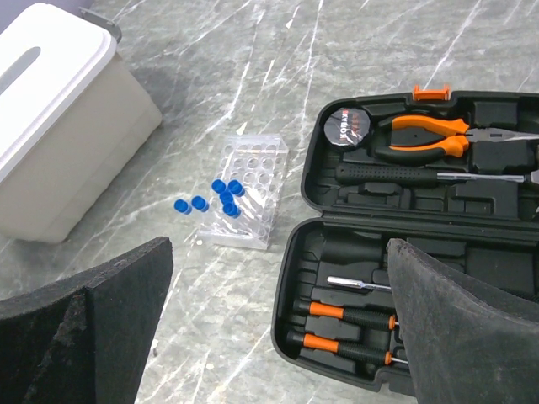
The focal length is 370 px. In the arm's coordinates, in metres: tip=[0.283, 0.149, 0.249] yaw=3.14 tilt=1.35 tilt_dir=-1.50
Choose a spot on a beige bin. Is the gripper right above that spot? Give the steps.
Beige bin: at (45, 115)
Spot straight below the gripper: (362, 321)
Error right in the picture: about -0.311 m
Error up in the picture: about 0.215 m
Picture right, in the arm's axes = (cos(yaw), sin(yaw)) = (cos(3.14), sin(3.14)) = (-1.000, 0.002)
Picture up, in the arm's axes = (-sin(yaw), cos(yaw)) = (-0.002, -1.000)
Move = error right * picture right + error up * picture up = -0.311 * (-1.000, 0.002) + 0.215 * (-0.002, -1.000) = (0.311, -0.216) m
Target = tip + move = (0.283, 0.149) + (0.311, -0.216) = (0.594, -0.067) m
Distance to move = sqrt(0.311^2 + (-0.216)^2) = 0.379 m
Lined up (within 0.02 m)? 0.379 >= 0.02, so no
